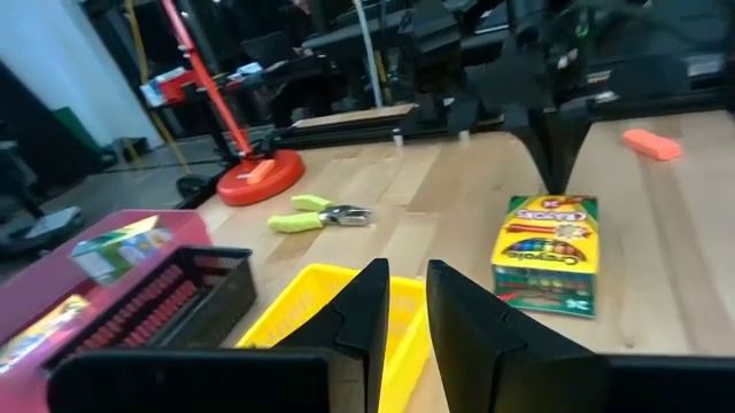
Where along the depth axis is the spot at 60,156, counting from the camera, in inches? 150.0 inches.
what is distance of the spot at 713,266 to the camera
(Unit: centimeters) 27.0 centimeters.
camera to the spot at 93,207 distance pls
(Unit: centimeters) 337.6 centimeters.
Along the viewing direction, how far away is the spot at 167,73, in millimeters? 2767 millimeters.
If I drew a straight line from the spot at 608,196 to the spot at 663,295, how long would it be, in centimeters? 13.3 centimeters.
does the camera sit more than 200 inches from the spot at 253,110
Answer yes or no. No.
